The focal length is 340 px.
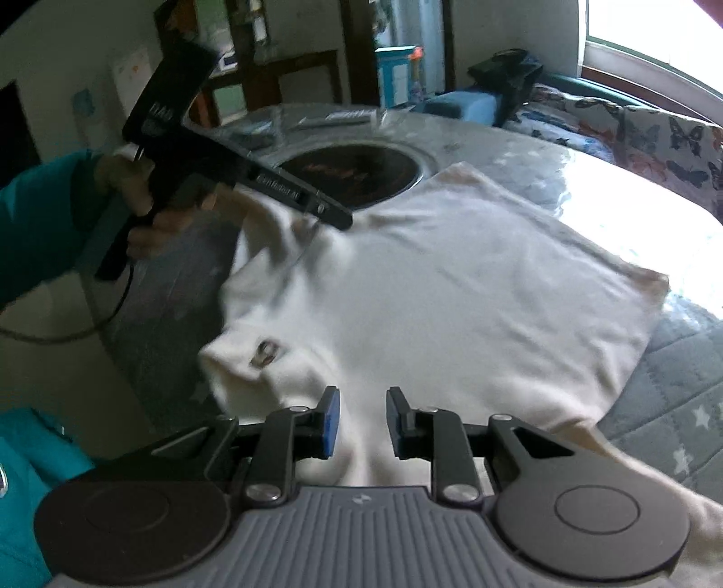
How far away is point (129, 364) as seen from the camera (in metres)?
0.22

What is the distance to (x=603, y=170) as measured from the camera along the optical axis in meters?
0.38

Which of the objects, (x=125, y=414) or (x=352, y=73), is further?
(x=352, y=73)

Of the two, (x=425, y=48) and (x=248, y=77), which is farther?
(x=425, y=48)

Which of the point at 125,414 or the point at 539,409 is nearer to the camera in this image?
the point at 539,409

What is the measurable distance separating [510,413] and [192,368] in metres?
0.20

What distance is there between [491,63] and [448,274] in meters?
1.71

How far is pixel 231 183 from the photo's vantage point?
17.9cm

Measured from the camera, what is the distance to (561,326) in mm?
197

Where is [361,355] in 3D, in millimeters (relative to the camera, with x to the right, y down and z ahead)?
(0, 22, 192)

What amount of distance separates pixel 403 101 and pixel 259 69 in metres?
1.56

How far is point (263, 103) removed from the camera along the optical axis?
2.39m

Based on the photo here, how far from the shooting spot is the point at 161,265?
0.30 metres

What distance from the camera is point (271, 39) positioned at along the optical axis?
1.93 m

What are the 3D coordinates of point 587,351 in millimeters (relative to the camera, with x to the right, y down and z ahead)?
(146, 23, 180)

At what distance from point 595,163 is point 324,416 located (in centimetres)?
57.2

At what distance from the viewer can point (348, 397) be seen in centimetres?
17.6
